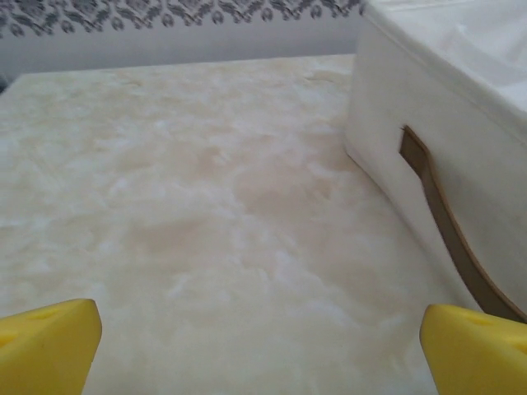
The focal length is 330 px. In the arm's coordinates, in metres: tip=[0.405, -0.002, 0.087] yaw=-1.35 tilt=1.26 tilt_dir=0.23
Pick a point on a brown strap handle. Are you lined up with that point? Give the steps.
Brown strap handle: pixel (445, 225)
Where the gripper would land if lowered vertically: below the picture
Error right in the picture ≈ 0.085 m
Error up in the picture ≈ 0.057 m
Picture right, in the arm's axes = (cos(yaw), sin(yaw)) = (cos(-1.35), sin(-1.35)) = (0.219, -0.976)
Picture up, in the arm's axes = (-sin(yaw), cos(yaw)) = (0.976, 0.219)
Move = error right × picture right + error up × picture up = 0.085 × (0.219, -0.976) + 0.057 × (0.976, 0.219) = (0.074, -0.070) m
Target = tip + move = (0.405, -0.002) + (0.074, -0.070) = (0.479, -0.072) m
Distance to move = √(0.074² + (-0.070)²) = 0.102 m
Lined up (within 0.02 m)? 0.102 ≥ 0.02, so no
